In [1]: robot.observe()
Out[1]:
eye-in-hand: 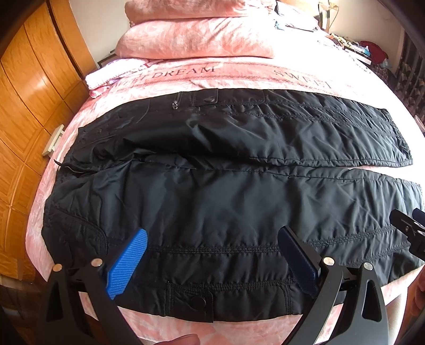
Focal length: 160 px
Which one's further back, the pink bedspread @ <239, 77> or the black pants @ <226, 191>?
pink bedspread

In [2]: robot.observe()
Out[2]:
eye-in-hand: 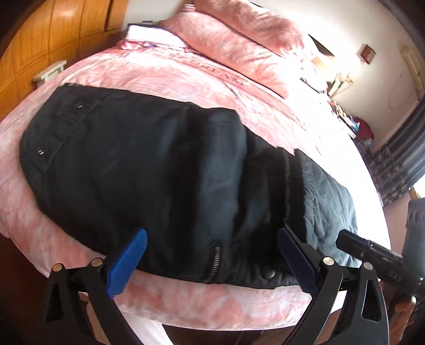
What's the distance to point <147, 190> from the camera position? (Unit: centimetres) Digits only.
15.1

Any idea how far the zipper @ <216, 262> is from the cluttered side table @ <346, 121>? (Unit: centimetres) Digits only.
219.7

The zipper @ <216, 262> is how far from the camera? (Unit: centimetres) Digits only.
14.2

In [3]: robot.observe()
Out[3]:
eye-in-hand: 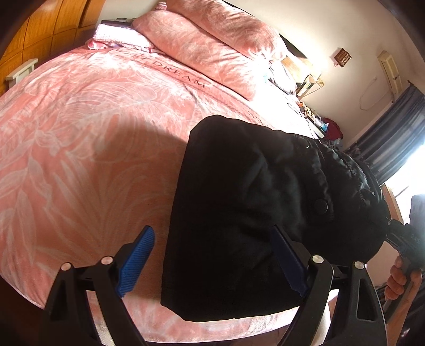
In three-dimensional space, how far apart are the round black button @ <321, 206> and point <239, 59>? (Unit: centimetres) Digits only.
62.2

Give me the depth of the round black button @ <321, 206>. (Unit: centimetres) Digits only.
14.4

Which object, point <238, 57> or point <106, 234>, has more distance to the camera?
point <238, 57>

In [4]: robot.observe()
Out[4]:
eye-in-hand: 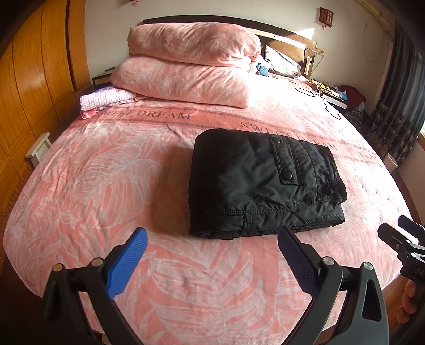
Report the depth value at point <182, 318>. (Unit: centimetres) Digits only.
17.6

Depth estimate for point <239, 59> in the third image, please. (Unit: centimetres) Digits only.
50.6

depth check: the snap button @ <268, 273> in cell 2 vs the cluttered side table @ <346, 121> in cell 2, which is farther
cluttered side table

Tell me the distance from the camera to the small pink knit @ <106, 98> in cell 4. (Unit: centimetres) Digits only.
53.1

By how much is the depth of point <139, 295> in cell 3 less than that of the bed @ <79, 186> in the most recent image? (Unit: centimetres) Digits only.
17.4

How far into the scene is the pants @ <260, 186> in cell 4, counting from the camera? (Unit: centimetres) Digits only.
26.7

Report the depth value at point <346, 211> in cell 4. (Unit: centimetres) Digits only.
32.1

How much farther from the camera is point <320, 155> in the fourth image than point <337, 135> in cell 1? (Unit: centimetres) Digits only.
8.5

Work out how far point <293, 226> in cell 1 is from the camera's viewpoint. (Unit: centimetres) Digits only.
17.6

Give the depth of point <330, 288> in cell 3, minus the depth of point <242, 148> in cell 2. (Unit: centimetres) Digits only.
-19.1

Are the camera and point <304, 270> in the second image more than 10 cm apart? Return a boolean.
false

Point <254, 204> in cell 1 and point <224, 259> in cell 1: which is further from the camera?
point <254, 204> in cell 1

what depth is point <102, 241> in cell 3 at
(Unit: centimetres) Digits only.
14.0

